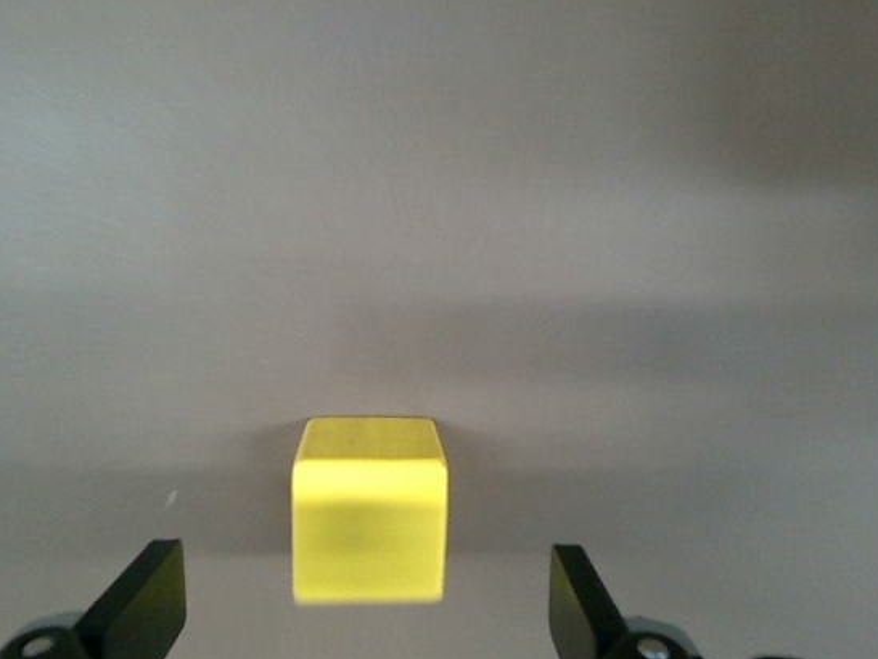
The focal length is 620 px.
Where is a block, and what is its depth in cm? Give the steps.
Pixel: (369, 474)
Opposite edges: (369, 418), (369, 601)
Size in the image = 601 - 418 = 183 px
Actual size ≈ 6.5 cm
Depth = focal length · actual size / size in the image = 620 · 6.5 / 183 = 22.0 cm
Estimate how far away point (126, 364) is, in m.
0.236
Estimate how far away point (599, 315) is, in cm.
24.6
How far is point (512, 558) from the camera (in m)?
0.260
